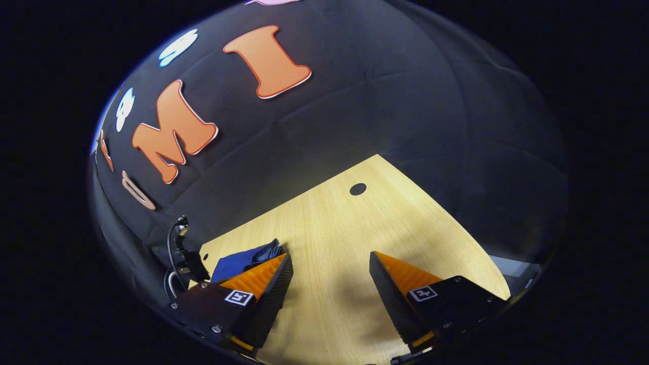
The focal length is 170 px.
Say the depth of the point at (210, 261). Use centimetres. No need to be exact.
57 centimeters.

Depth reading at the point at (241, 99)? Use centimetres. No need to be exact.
35 centimeters.

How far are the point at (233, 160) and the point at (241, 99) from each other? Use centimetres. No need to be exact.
23 centimeters.

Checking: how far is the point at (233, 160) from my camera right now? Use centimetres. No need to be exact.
47 centimeters.

